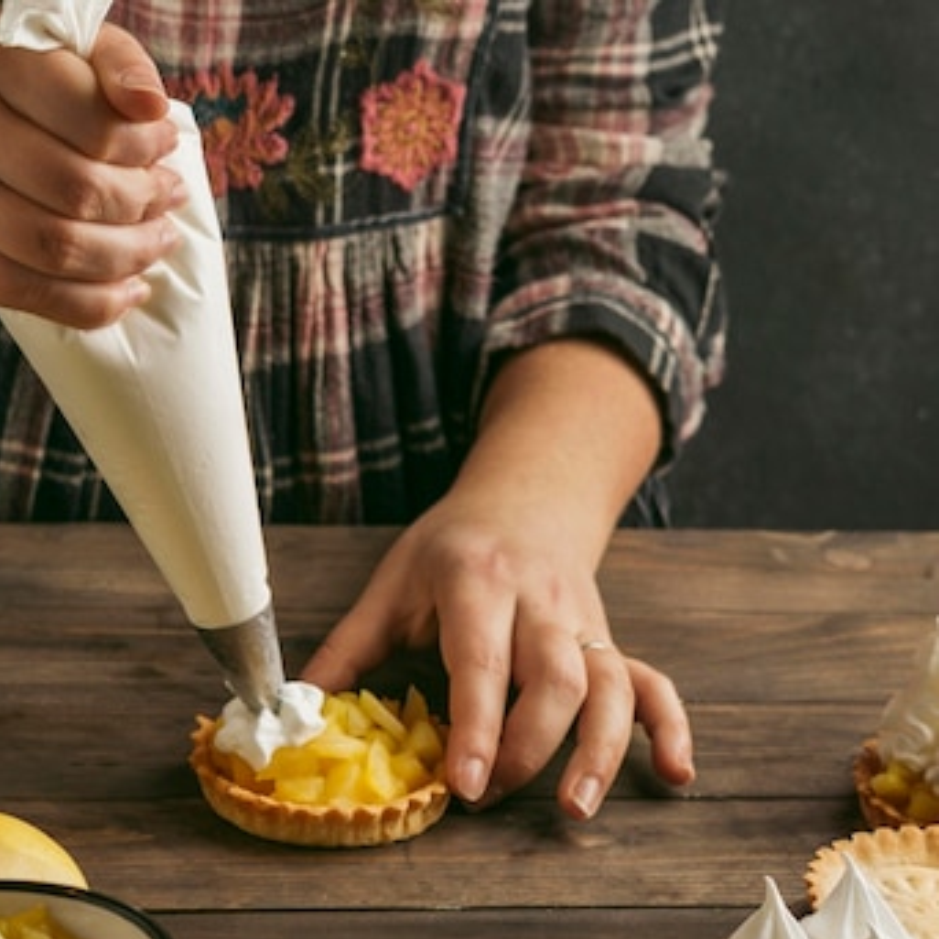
Can you estimate how long the whipped cream swirl at (270, 723) is? Measure in mm. No need to be exact.
=> 37mm.
Determine the length of the cream-topped dessert at (325, 767). Measure in mm. No need to be exact.
=> 81mm.
